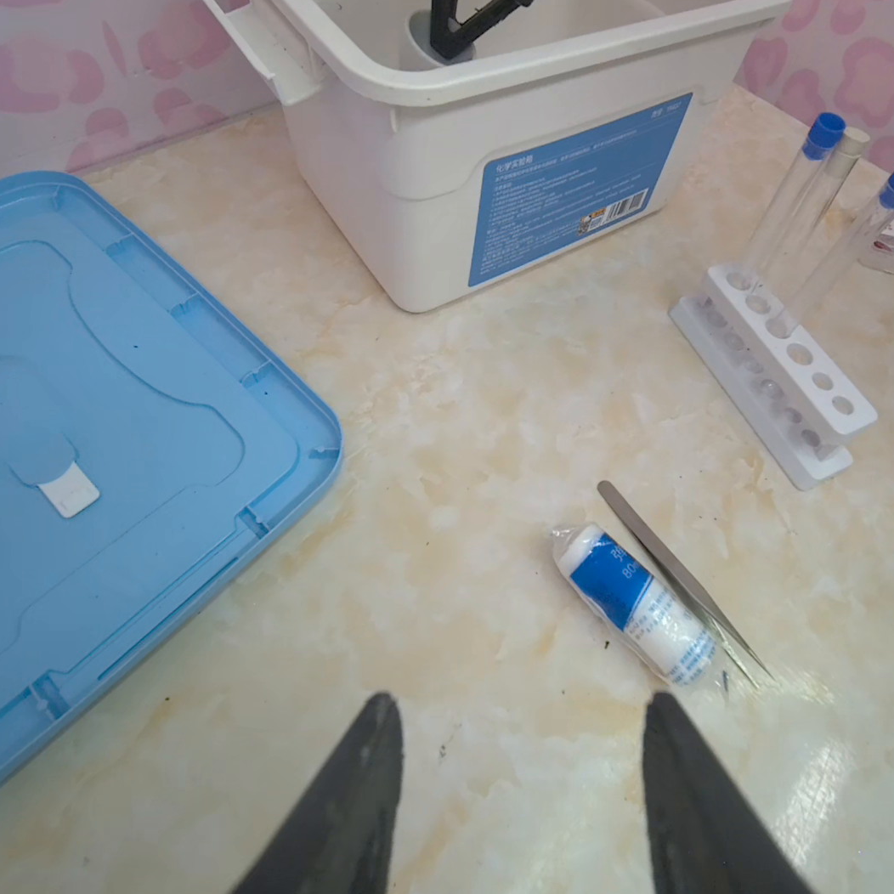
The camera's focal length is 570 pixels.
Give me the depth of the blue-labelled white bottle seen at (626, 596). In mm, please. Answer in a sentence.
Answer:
Relative to the camera, the blue-labelled white bottle seen at (626, 596) sits at a depth of 289 millimetres.
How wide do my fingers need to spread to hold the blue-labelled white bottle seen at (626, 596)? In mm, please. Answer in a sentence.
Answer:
The blue-labelled white bottle seen at (626, 596) is roughly 32 millimetres across.
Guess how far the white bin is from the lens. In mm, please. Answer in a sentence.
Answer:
The white bin sits 320 millimetres from the camera.
